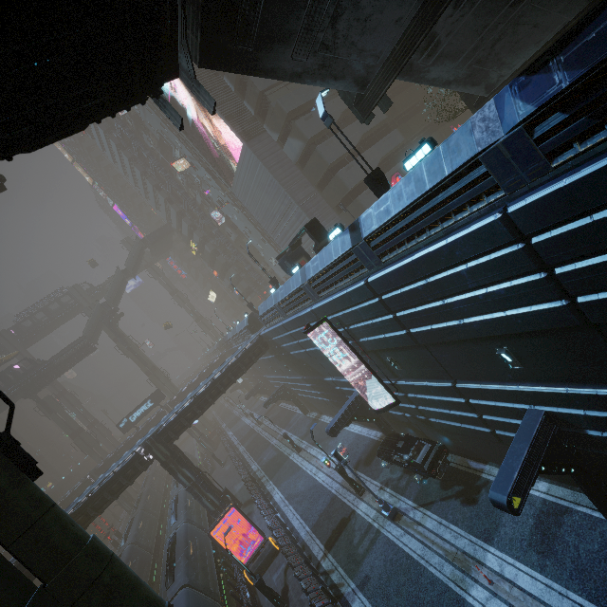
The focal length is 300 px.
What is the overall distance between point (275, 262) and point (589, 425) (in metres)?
41.0

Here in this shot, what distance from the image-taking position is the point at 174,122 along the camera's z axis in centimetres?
906

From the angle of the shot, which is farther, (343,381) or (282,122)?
(282,122)

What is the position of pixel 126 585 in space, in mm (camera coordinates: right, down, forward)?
(-3916, 6246, 6719)

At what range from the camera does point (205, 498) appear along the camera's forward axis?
89.1 feet

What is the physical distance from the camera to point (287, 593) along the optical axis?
1831 centimetres

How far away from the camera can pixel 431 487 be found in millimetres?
17203

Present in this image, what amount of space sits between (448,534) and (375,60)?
2003 centimetres

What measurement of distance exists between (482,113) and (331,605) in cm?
2163

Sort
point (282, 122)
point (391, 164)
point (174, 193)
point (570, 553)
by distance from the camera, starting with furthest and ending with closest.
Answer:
1. point (174, 193)
2. point (391, 164)
3. point (282, 122)
4. point (570, 553)

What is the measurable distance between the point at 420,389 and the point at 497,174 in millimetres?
11174

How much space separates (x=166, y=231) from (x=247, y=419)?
4038 centimetres

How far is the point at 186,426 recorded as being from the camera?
2630 cm

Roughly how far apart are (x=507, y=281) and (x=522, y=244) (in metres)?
1.31

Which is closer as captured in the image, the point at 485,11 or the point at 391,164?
the point at 485,11

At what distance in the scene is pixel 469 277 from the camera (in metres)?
9.02

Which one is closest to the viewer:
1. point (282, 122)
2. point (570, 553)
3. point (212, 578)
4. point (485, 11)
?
point (485, 11)

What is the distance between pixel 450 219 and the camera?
8.76 metres

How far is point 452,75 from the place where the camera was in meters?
12.4

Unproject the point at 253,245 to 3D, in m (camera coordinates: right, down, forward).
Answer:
(-7.87, -9.22, 47.97)

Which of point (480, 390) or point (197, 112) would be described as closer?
point (480, 390)

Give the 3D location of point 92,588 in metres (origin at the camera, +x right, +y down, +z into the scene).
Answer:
(-4.47, 6.04, 6.43)

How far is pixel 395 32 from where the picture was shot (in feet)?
29.9
